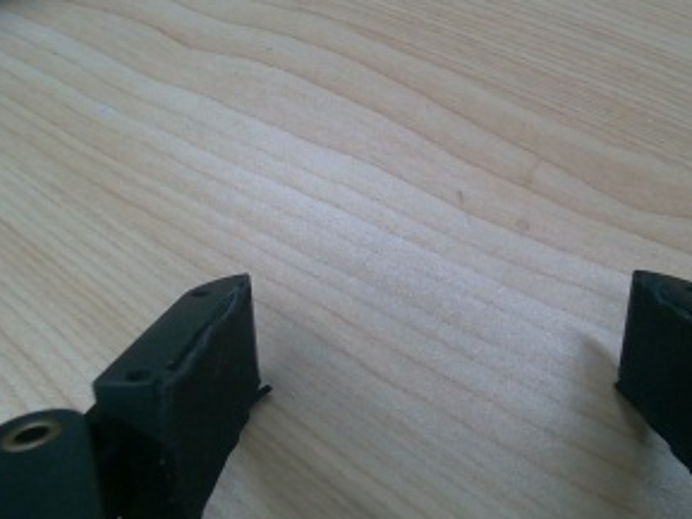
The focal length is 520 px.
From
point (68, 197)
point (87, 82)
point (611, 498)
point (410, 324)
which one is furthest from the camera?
point (87, 82)

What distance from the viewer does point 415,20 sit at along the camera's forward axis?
16.0 cm

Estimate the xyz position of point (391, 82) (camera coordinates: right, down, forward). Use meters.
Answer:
(0.013, -0.050, 0.146)

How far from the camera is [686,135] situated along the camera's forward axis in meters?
0.130

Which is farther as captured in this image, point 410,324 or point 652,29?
point 652,29

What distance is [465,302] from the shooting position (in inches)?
4.34

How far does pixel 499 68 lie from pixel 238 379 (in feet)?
0.377

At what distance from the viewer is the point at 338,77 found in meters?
0.149

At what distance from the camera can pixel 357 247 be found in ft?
0.392

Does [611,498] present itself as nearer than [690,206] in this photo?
Yes

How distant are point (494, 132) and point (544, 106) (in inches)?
0.69

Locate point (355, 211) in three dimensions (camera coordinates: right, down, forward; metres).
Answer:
(0.003, -0.011, 0.124)

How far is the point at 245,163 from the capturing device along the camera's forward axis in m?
0.135

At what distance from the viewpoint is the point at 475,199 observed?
4.87 inches

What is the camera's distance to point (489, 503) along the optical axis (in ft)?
0.295

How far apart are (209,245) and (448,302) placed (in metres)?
0.056

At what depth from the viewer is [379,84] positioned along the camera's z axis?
14.6cm

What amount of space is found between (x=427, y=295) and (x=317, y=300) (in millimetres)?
24

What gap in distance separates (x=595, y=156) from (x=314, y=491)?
0.103 m

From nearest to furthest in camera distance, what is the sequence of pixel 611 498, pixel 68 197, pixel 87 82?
pixel 611 498, pixel 68 197, pixel 87 82

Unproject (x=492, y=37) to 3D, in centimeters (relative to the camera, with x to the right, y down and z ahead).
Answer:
(4.4, -6.7, 15.3)

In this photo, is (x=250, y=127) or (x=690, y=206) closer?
(x=690, y=206)
